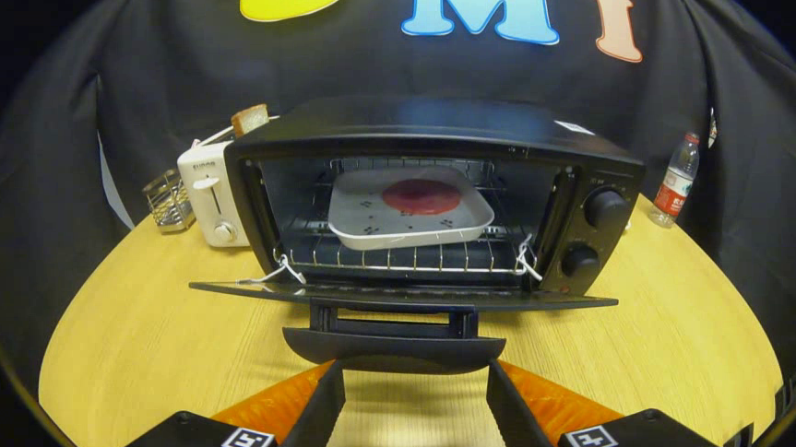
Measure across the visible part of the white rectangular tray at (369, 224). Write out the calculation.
Physical span ≈ 15.0 cm
Opposite edges: (328, 212), (487, 203)
Span in the image = √((487 - 328)² + (212 - 203)²) = 159 px
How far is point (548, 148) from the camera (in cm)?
15.5
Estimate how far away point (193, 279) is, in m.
0.299
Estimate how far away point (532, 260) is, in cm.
24.0
